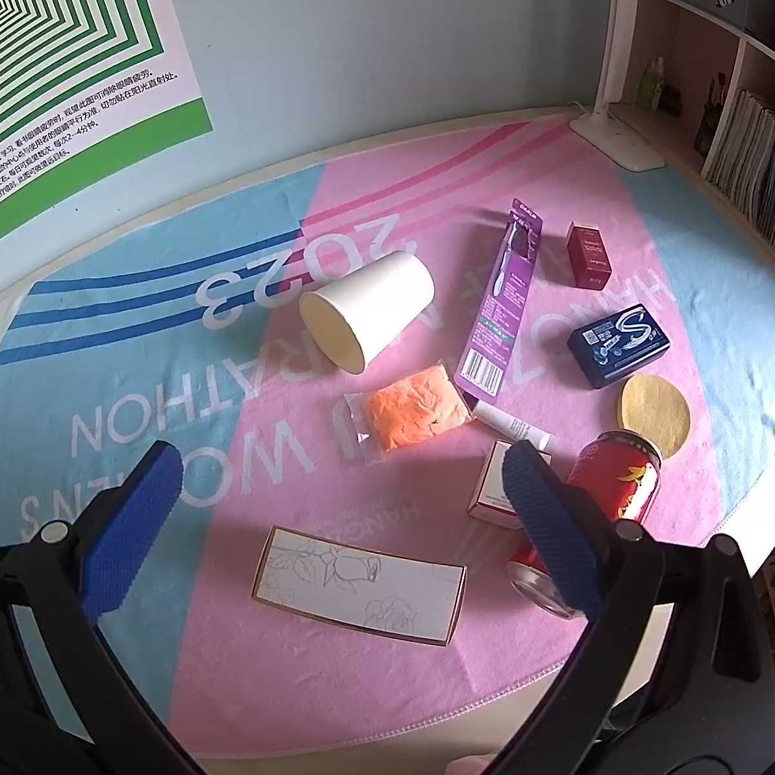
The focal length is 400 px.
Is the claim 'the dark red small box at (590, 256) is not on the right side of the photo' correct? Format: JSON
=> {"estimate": "no"}
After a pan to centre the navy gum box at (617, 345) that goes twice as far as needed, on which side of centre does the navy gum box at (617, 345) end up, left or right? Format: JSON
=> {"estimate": "left"}
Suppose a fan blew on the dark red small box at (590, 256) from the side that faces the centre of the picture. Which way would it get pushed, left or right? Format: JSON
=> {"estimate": "right"}
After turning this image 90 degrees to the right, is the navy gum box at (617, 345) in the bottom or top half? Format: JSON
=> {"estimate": "bottom"}
